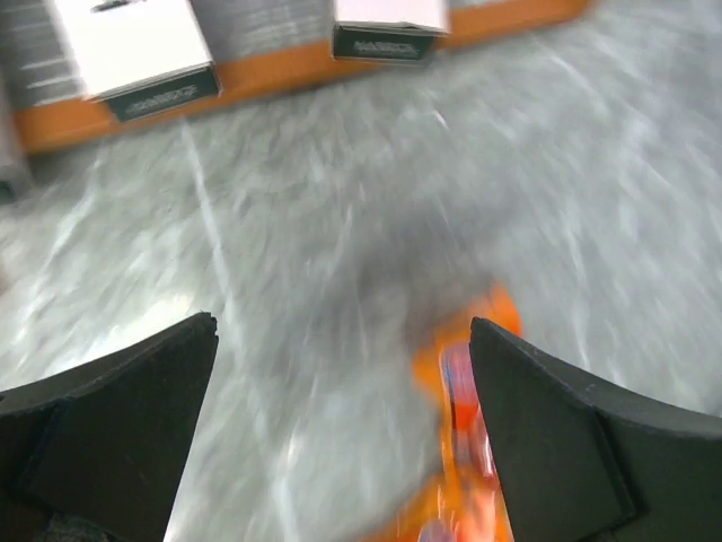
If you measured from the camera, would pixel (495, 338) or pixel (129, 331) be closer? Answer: pixel (495, 338)
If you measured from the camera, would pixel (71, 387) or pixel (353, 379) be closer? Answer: pixel (71, 387)
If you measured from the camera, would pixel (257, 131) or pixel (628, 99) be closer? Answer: pixel (257, 131)
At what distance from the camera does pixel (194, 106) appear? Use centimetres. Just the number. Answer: 23.5
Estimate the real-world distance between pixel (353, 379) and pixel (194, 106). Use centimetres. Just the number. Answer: 18.0
